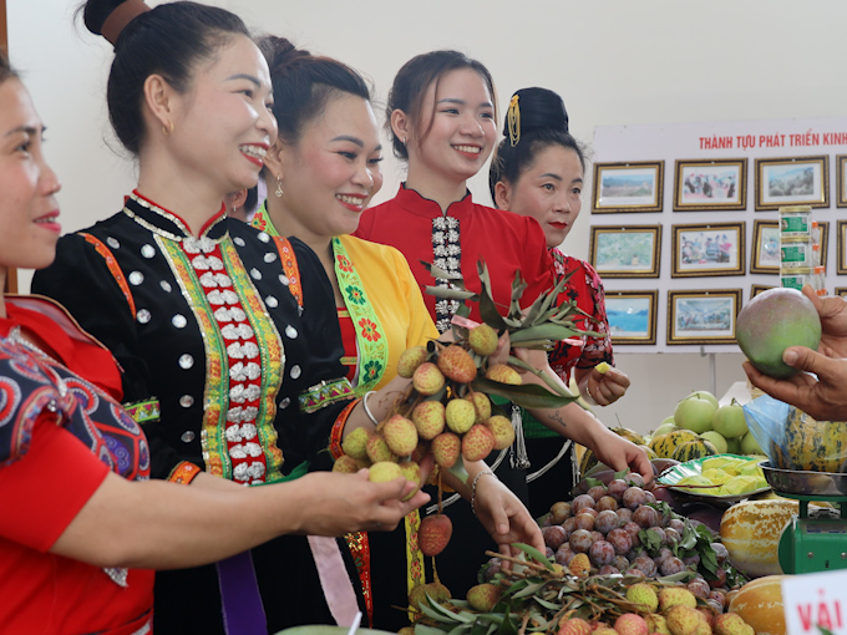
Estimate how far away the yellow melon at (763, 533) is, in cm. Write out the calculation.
Edges: (723, 514), (796, 514)
Real size ≈ 14.3 cm
Apparent size = 796 - 723 = 73 px
Focal length ≈ 1020 px
Depth = focal length × real size / apparent size = 1020 × 14.3 / 73 = 199.8 cm
